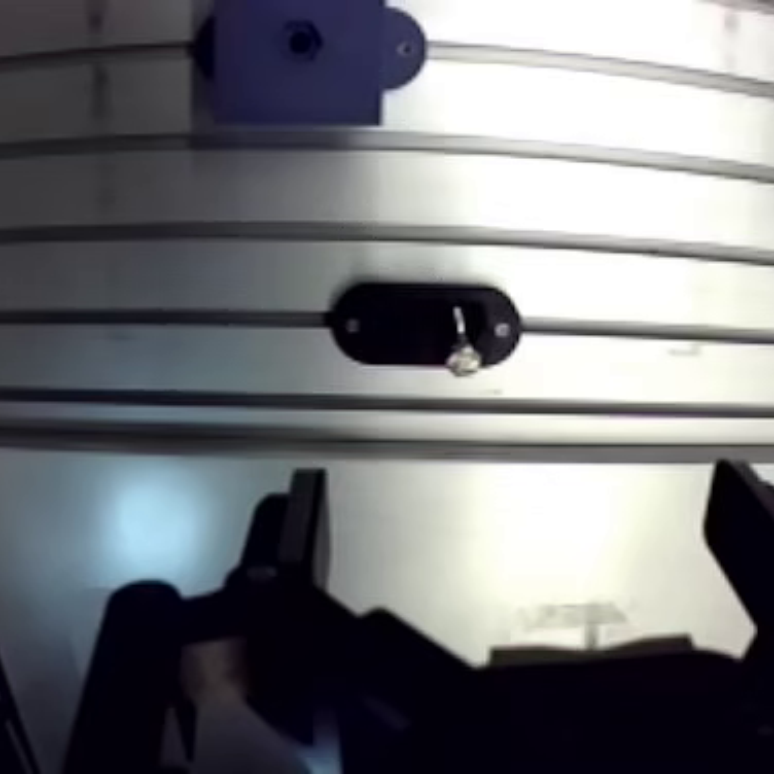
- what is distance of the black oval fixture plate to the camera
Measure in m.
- Roughly 0.427 meters
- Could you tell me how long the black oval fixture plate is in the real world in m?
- Roughly 0.106 meters
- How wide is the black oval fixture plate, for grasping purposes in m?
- Roughly 0.044 meters
